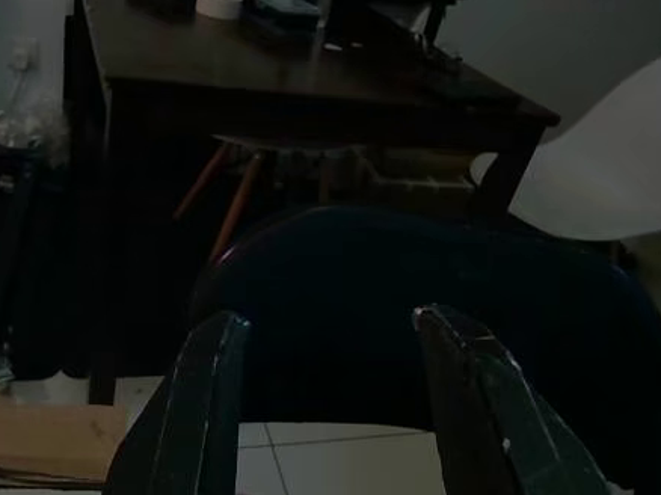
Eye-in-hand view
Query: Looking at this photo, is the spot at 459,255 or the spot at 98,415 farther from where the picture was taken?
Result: The spot at 459,255
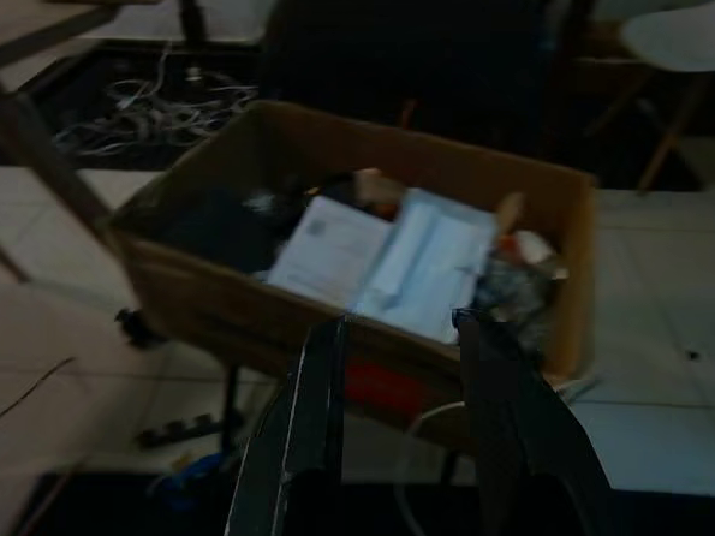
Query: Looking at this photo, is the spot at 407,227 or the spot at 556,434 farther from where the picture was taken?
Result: The spot at 407,227
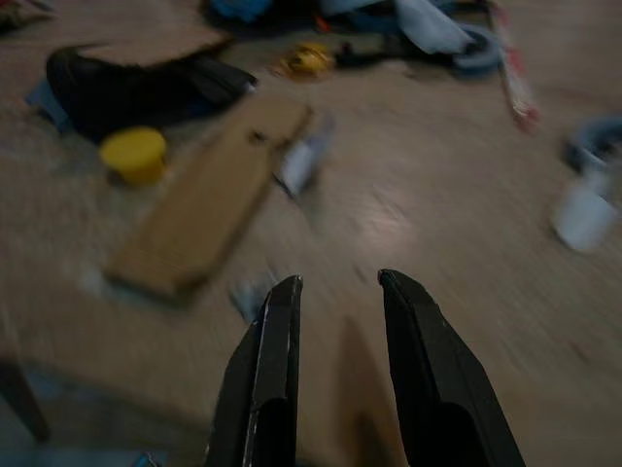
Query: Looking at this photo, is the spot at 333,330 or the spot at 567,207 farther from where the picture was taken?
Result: The spot at 567,207
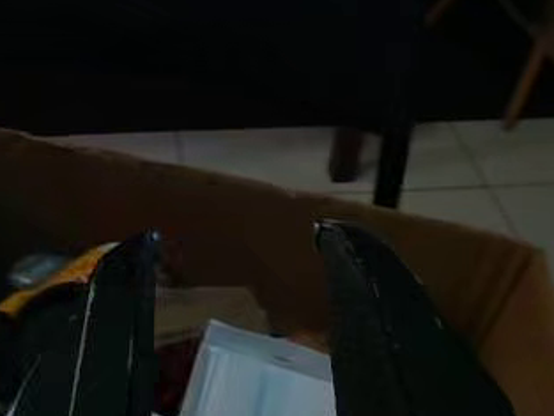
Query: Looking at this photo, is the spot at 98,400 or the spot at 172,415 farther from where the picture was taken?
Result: The spot at 172,415
